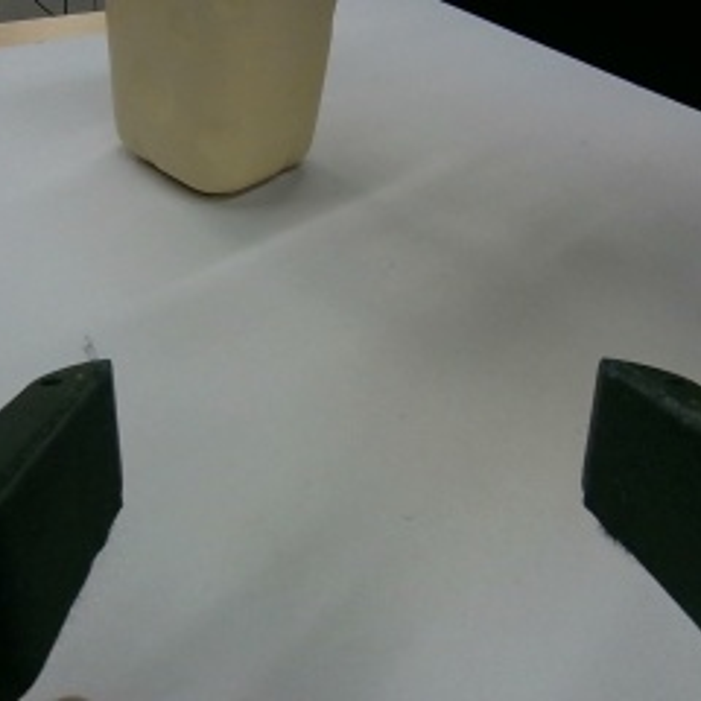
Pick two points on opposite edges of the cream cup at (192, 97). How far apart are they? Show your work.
Physical size ≈ 9.9 cm
Opposite edges: (112, 97), (319, 97)
Size in pixels = 319 − 112 = 207 px
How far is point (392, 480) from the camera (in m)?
0.208
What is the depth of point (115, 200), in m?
0.299
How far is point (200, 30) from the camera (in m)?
0.252
